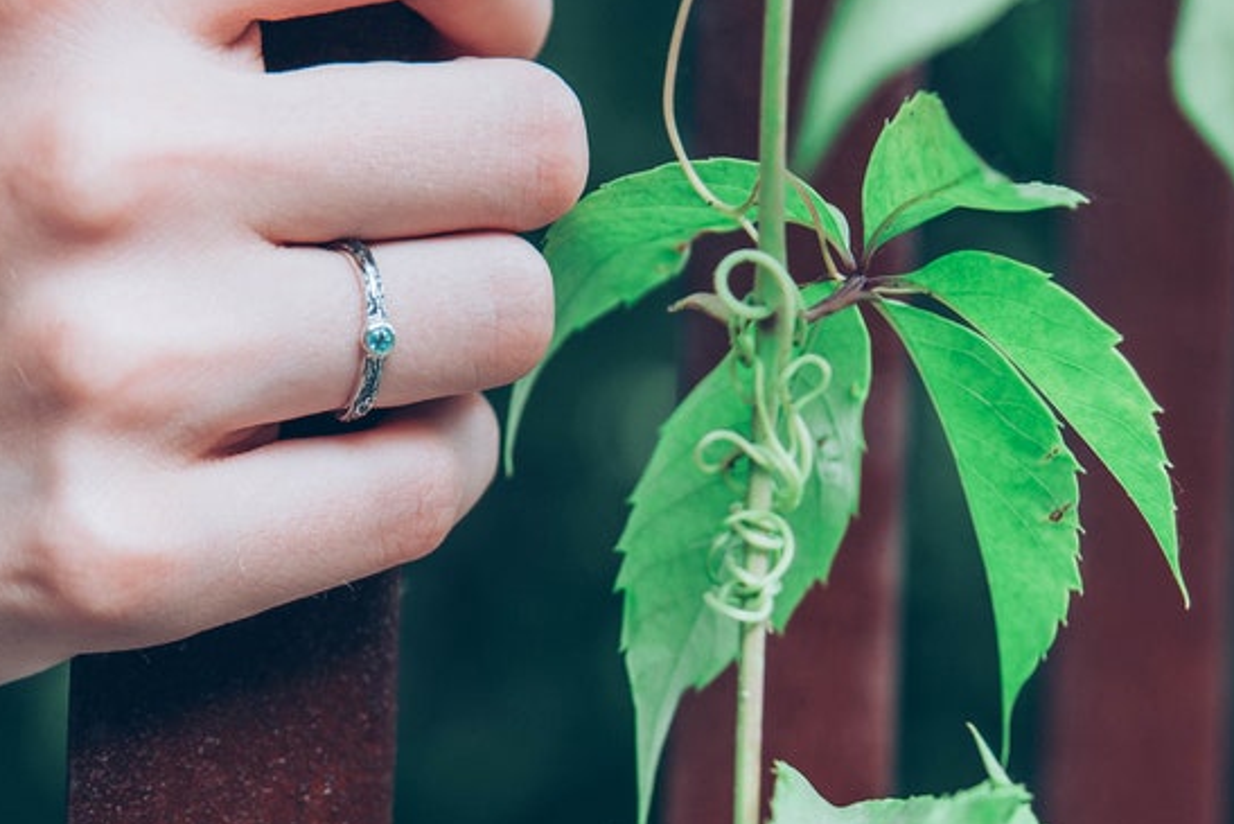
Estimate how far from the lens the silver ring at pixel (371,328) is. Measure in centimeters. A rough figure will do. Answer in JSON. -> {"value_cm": 31}
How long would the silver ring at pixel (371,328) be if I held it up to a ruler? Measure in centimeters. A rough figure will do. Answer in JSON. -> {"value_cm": 2}
